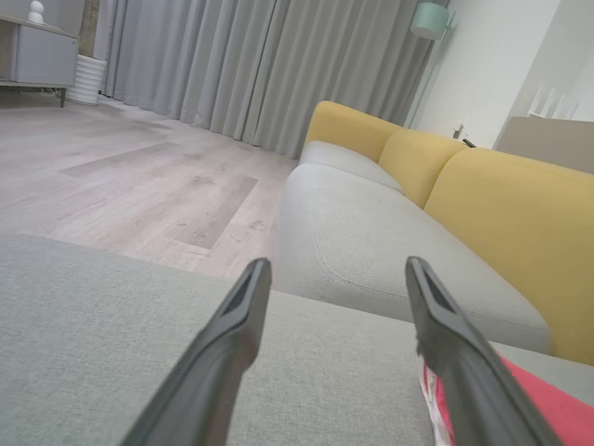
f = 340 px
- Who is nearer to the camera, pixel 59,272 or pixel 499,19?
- Pixel 59,272.
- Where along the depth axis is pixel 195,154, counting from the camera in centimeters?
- 249 cm.
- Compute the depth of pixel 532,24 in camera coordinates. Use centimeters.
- 171 cm.
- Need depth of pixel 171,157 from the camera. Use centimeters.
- 222 cm.
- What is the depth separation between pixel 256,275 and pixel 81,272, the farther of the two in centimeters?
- 24 cm.
